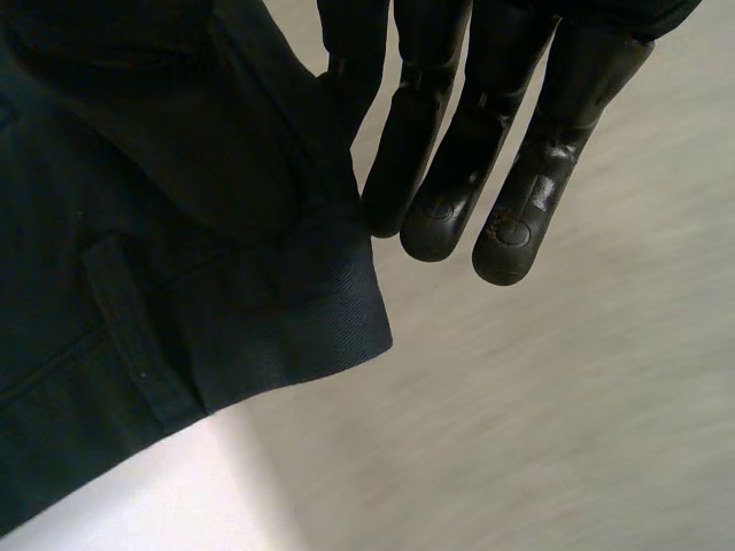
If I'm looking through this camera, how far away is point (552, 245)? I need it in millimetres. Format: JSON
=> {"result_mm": 572}
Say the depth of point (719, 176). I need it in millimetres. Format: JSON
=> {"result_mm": 548}
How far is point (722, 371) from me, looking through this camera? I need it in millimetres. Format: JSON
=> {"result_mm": 536}
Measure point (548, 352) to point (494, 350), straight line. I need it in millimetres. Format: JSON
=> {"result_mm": 66}
